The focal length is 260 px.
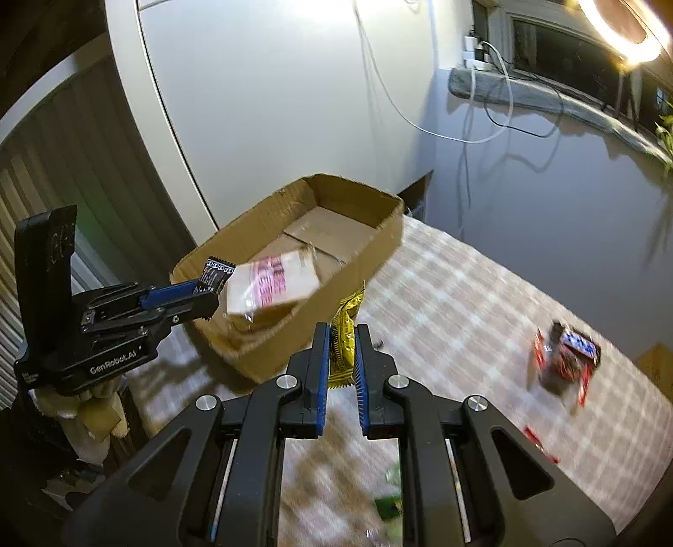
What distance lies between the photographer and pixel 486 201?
0.64 metres

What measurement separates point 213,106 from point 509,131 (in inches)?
24.64

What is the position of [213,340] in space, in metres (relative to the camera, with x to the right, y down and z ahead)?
(-0.111, 0.067, 0.207)

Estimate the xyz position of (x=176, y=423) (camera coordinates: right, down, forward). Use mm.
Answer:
(-42, 41, 49)

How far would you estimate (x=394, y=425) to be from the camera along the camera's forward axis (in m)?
0.06

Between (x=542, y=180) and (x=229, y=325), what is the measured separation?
2.347ft

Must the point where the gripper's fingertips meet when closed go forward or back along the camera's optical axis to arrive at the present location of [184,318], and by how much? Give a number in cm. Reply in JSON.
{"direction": "forward", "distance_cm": 2.9}

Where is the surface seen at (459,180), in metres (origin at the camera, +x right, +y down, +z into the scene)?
(0.359, -0.251, 0.678)

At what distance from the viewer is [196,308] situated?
168 millimetres

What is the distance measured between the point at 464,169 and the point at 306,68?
525 mm

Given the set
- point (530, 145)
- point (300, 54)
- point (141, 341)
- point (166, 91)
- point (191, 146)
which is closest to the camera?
point (141, 341)

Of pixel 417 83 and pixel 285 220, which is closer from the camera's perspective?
pixel 285 220

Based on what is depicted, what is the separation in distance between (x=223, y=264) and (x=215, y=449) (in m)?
0.17

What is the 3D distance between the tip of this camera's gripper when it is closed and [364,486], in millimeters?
145

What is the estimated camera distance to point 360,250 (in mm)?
249

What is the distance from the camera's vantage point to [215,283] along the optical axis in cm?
19.2

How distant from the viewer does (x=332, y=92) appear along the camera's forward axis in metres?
0.37

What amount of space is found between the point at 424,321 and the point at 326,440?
0.15 meters

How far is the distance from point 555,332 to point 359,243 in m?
0.27

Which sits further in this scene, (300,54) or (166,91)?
(300,54)

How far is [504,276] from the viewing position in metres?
0.27

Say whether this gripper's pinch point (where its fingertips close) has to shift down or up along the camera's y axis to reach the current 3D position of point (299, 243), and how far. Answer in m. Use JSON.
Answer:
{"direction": "up", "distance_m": 0.068}

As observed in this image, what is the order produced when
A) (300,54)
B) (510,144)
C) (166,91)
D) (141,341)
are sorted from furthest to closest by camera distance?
(510,144), (300,54), (166,91), (141,341)

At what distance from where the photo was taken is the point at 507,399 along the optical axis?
179 mm

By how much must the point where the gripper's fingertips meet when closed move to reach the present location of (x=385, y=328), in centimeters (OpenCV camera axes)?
(4.8, 2.8, 12.7)

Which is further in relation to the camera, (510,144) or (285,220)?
(510,144)

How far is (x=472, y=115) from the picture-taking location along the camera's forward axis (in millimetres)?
512
